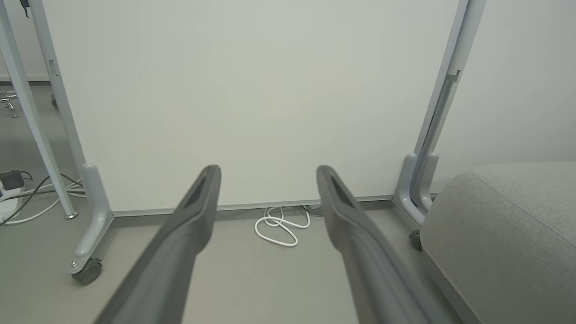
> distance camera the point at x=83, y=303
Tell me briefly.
Roughly 0.578 meters.
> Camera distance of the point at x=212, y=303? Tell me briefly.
Around 0.610 meters.
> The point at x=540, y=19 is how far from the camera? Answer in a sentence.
That's 0.680 meters.
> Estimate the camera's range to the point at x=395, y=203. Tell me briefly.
0.916 meters.
